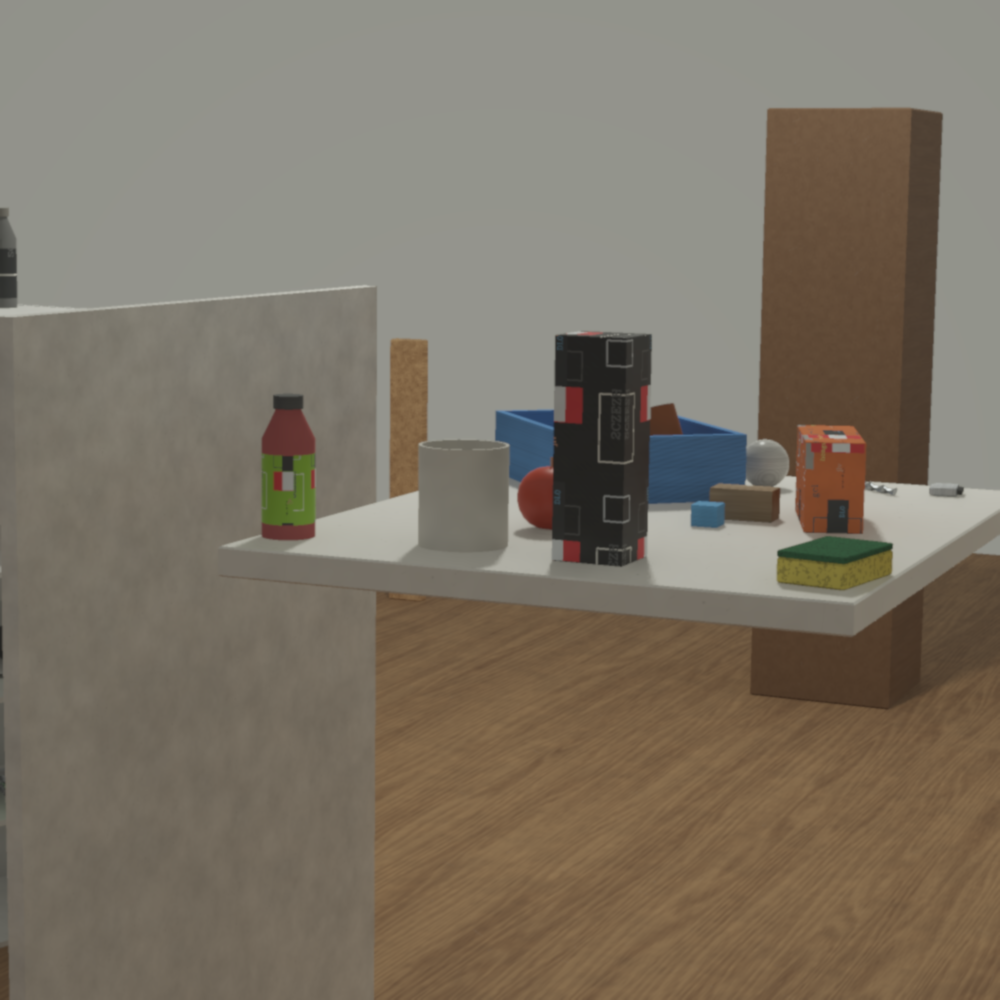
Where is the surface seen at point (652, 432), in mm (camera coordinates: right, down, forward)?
(172, -76, 2511)

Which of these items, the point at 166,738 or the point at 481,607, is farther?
the point at 481,607

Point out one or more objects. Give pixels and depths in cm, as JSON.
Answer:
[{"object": "ball", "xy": [766, 463], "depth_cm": 258.0}]

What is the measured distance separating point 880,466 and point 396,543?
2.750 meters

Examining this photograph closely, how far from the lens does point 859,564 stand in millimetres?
1979

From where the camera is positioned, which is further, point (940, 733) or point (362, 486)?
point (940, 733)

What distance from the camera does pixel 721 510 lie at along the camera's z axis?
2.318 m

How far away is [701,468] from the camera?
248.5 centimetres

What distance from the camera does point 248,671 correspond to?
2.684 meters

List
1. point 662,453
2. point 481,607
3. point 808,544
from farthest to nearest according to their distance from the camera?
point 481,607, point 662,453, point 808,544

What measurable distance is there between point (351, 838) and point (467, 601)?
10.022 feet

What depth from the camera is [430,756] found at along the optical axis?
439.9 centimetres

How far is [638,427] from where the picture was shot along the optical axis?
6.822 ft

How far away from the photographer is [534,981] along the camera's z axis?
317.3 cm

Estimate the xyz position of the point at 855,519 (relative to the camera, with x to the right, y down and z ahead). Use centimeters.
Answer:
(36.3, 2.0, 227.6)

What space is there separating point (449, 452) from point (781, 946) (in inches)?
58.16

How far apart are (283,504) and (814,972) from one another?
1.407 m

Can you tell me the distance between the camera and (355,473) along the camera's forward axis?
290.4 centimetres
